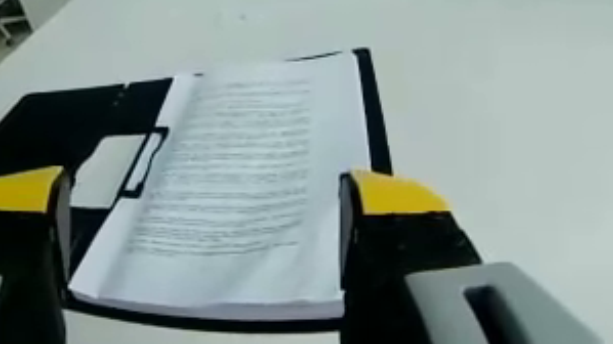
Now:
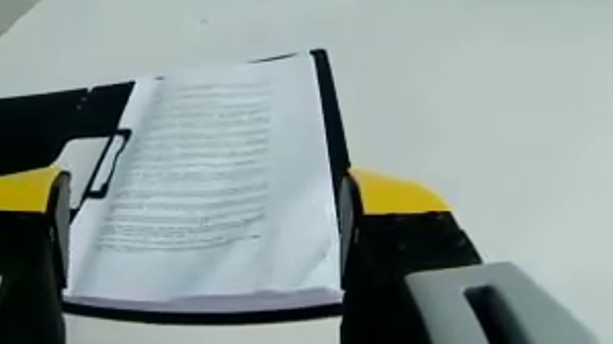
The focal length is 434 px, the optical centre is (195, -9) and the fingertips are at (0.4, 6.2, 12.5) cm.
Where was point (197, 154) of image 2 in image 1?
[235, 155]
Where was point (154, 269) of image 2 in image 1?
[187, 273]
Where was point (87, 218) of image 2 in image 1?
[119, 218]
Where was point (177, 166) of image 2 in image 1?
[214, 167]
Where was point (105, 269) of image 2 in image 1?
[136, 272]
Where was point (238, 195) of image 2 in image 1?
[276, 199]
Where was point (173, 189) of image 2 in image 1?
[209, 191]
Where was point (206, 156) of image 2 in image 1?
[244, 157]
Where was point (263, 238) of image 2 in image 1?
[301, 244]
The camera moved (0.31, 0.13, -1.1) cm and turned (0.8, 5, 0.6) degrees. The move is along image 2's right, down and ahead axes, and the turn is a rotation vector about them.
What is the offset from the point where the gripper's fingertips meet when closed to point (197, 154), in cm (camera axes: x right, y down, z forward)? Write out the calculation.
Match in image 1: (235, 155)
Lens distortion: small
Corrected for the turn = (235, 155) rotated by (-0.8, -5, -0.6) degrees = (199, 161)
Disparity in y = 161 - 154 = 7 px, too small to triangulate
Estimated depth: about 36.6 cm
Right of the camera: about 0.2 cm
Down from the camera: about 14.5 cm
From the fingertips = (right, down, depth) - fingertips = (0.2, 14.5, 36.6) - (0.4, 6.2, 12.5) = (-0.2, 8.3, 24.1) cm
Between the fingers? no
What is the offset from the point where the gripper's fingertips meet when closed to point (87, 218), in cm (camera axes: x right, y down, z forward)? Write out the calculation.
Match in image 1: (119, 218)
Lens distortion: too large to triangulate
Estimated depth: about 32.2 cm
Right of the camera: about -9.1 cm
Down from the camera: about 19.2 cm
From the fingertips = (right, down, depth) - fingertips = (-9.1, 19.2, 32.2) - (0.4, 6.2, 12.5) = (-9.5, 13.0, 19.7) cm
Between the fingers? no
